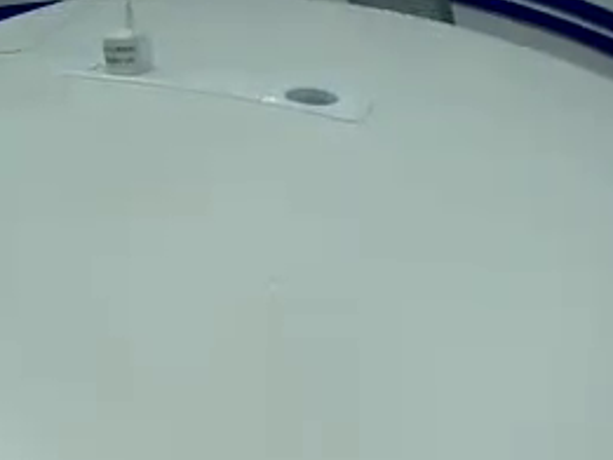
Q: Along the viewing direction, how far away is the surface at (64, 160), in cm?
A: 27.2 cm
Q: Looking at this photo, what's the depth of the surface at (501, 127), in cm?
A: 39.1 cm
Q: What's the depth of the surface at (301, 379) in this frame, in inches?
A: 6.3 in
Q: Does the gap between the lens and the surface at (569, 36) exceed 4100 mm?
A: No
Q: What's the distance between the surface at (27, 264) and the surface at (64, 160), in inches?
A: 4.0 in
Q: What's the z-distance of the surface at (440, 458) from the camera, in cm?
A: 13.9 cm
